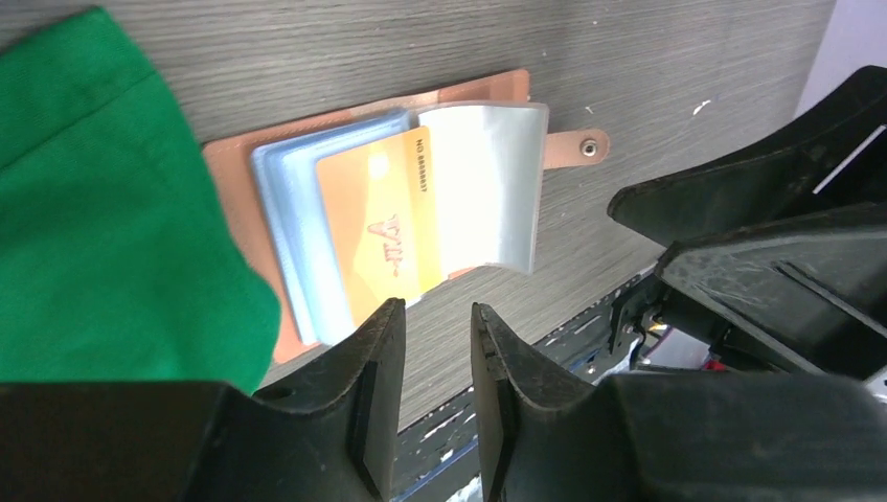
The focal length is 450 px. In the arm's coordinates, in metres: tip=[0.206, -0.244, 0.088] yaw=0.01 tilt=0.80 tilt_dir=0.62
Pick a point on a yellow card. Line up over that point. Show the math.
Yellow card: pixel (377, 178)
Going straight down, the gripper lands at: (340, 245)
Offset right in the image: about 0.018 m
Offset up in the image: about 0.026 m
Image right, in the arm's axes = (cos(yaw), sin(yaw)) = (cos(0.01), sin(0.01)) = (1.000, 0.010)
Image up, in the arm's axes = (-sin(yaw), cos(yaw)) = (-0.010, 1.000)
Move = offset right * image right + offset up * image up = 0.018 * (1.000, 0.010) + 0.026 * (-0.010, 1.000) = (0.018, 0.026) m
New position = tip + move = (0.206, -0.244) + (0.018, 0.026) = (0.224, -0.218) m
Length of the move = sqrt(0.018^2 + 0.026^2) = 0.032 m
Already lined up (within 0.02 m)? 0.032 >= 0.02, so no
